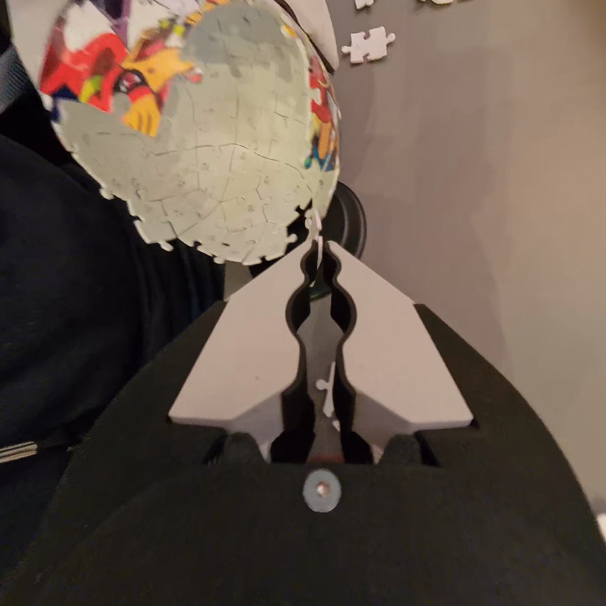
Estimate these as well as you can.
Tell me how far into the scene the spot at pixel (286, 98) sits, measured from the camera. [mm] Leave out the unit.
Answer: 109
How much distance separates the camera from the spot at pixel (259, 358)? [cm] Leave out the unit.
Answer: 8.0
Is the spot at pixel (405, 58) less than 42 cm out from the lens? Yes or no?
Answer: Yes
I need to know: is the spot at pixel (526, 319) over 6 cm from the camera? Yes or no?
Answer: Yes
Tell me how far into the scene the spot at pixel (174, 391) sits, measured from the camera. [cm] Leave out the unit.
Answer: 7.3
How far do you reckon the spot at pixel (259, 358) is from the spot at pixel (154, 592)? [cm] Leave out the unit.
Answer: 4.2
